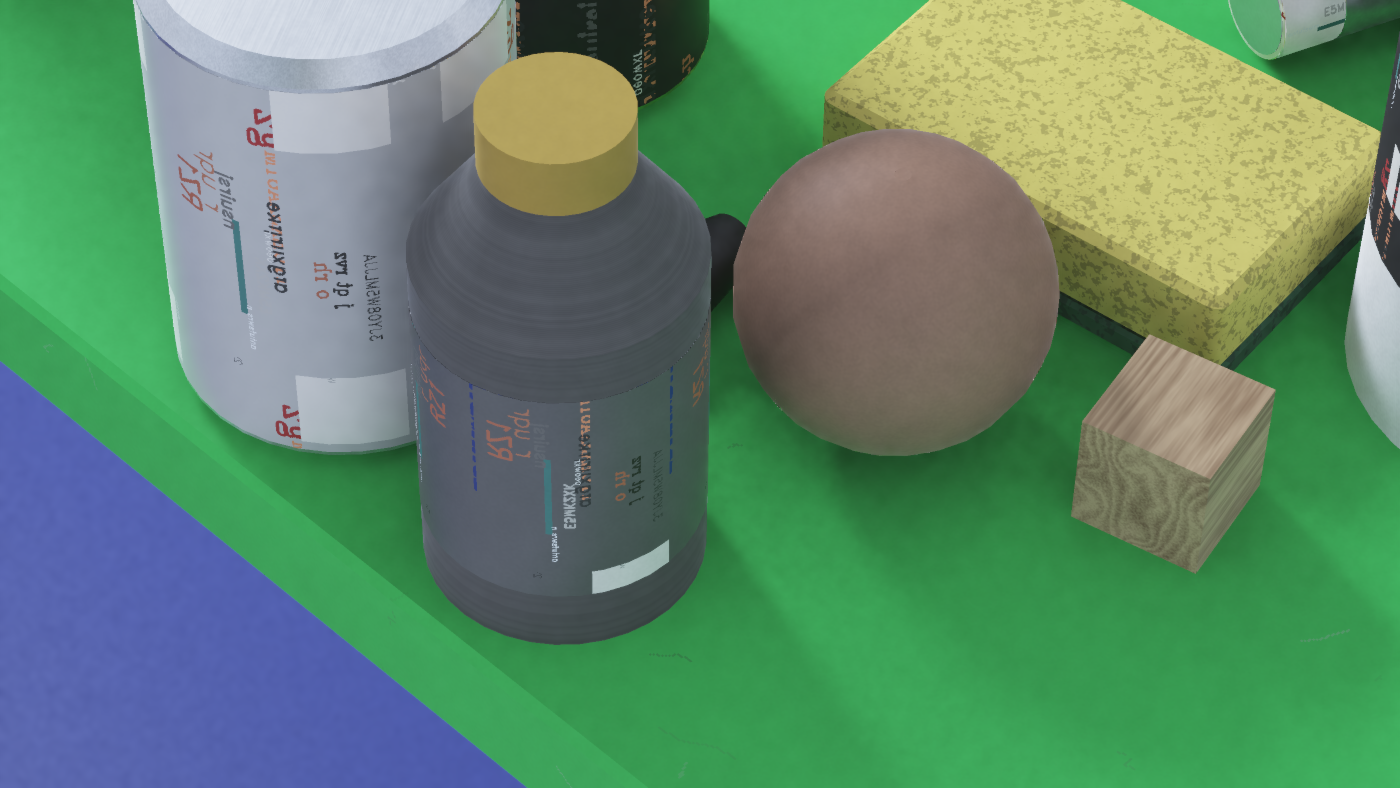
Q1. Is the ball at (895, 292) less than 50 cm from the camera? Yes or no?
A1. no

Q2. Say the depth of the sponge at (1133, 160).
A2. 85 cm

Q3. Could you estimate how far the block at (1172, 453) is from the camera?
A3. 79 cm

